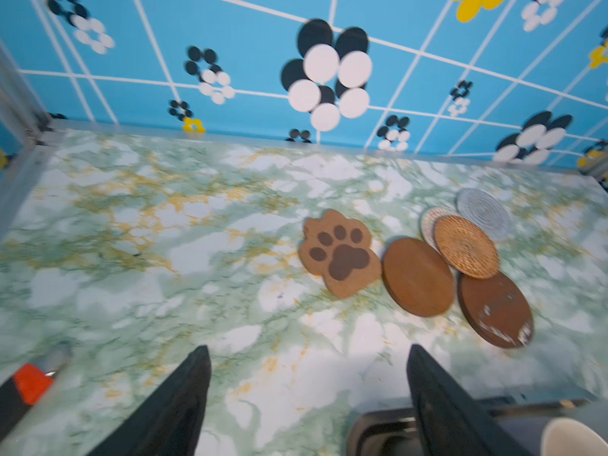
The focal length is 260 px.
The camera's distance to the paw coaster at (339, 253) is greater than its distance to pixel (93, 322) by 3.4 in.
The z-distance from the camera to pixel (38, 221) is 12.6 in.
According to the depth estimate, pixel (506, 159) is 23.7 in from the camera.
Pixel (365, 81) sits 16.6 in from the camera.
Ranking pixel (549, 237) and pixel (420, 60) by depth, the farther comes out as pixel (549, 237).
